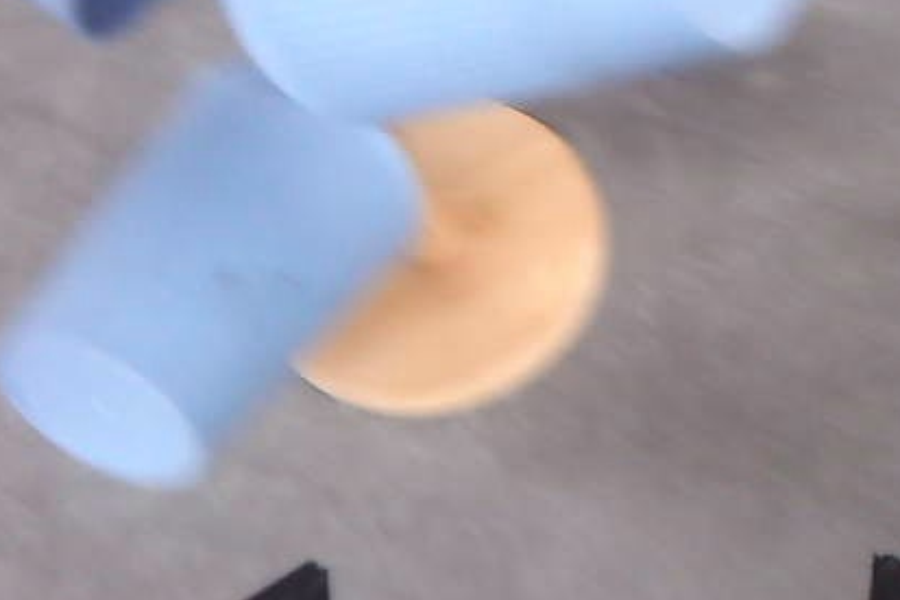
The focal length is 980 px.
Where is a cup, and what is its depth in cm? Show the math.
Location: (262, 212)
Edge pixels: (108, 199), (300, 351)
Size in the image = √((300 − 108)² + (351 − 199)²) = 245 px
Physical size ≈ 6.3 cm
Depth = focal length × physical size ÷ size in the image = 980 × 6.3 ÷ 245 = 25.2 cm
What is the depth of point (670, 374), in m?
0.404
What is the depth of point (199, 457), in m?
0.254
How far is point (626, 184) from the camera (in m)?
0.436
